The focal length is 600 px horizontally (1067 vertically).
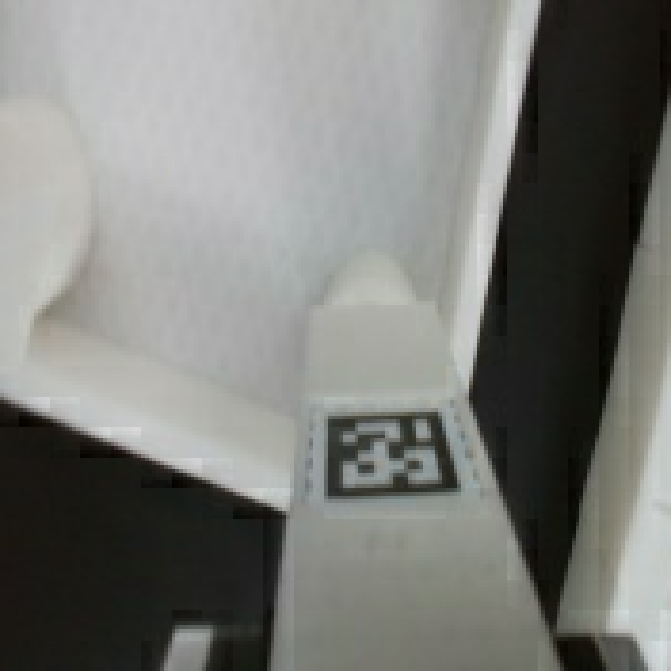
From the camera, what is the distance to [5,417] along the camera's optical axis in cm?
20.0

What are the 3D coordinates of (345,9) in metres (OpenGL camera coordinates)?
(0.003, 0.052, -0.174)

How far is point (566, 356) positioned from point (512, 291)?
21 millimetres

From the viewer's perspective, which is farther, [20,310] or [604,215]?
[604,215]

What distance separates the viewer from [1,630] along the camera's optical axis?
0.690 feet

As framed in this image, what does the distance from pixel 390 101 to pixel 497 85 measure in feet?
0.109

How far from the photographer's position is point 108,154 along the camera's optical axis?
18.4 centimetres

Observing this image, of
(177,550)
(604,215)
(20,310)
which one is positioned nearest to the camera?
(20,310)

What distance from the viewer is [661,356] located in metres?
0.160

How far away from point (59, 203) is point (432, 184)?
0.104 meters

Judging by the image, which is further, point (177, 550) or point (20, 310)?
point (177, 550)

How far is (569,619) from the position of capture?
0.189m

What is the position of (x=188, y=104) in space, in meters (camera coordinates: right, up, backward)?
(-0.043, 0.038, -0.180)

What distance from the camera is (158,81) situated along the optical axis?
18.0cm

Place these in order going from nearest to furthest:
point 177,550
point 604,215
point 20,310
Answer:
point 20,310, point 604,215, point 177,550

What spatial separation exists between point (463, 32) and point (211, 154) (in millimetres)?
76

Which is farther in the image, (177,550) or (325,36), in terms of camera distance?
(177,550)

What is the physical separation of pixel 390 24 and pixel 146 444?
0.097 m

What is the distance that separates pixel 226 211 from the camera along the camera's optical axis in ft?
0.604

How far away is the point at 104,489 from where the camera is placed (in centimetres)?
20.1

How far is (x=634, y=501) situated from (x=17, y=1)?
0.192m

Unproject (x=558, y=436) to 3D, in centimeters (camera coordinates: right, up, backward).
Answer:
(7.1, -1.8, -19.0)

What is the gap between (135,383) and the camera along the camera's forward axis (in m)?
0.182
